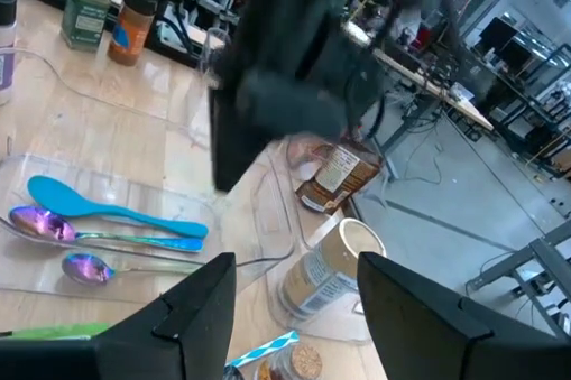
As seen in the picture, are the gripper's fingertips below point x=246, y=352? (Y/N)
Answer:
N
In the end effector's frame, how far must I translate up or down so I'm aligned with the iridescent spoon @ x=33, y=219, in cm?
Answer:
6.4 cm down
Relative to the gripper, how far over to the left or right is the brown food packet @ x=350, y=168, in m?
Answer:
0.114 m to the right
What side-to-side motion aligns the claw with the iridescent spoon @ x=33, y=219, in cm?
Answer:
20.5 cm to the left
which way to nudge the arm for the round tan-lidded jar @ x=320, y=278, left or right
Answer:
right
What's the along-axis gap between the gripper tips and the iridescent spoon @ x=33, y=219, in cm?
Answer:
18.5 cm
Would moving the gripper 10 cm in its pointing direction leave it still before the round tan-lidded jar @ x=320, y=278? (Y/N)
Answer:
Y
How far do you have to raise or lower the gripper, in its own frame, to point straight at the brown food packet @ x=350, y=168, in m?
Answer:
0.075 m down
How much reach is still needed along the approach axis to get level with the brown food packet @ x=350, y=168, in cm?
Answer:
39.3 cm
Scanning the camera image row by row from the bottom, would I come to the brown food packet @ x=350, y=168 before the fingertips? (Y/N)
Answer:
N
